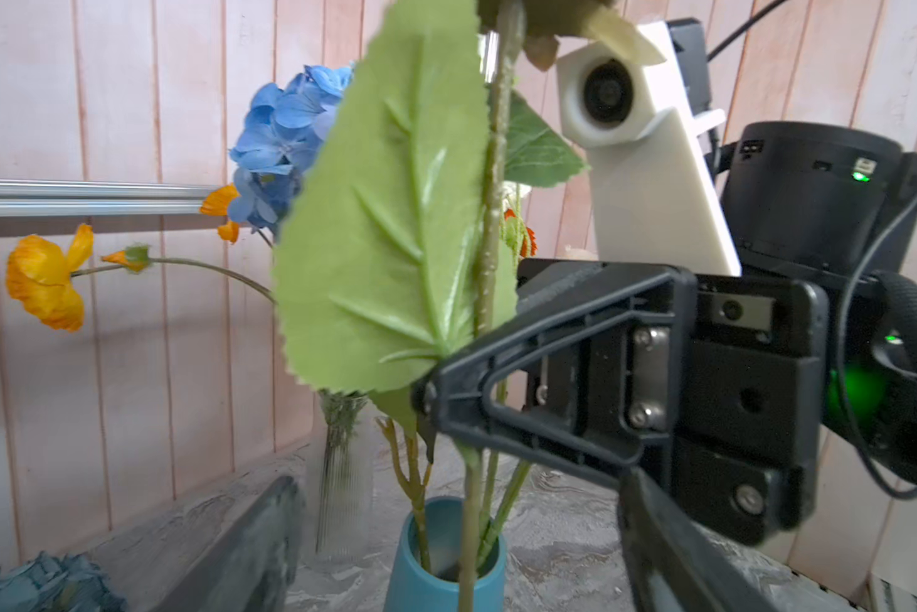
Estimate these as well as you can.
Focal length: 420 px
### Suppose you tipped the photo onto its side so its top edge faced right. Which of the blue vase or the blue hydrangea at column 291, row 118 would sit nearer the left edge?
the blue vase

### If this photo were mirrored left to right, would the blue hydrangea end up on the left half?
no

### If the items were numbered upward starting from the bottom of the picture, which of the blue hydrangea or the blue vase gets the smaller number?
the blue vase

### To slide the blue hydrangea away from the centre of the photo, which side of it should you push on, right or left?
right

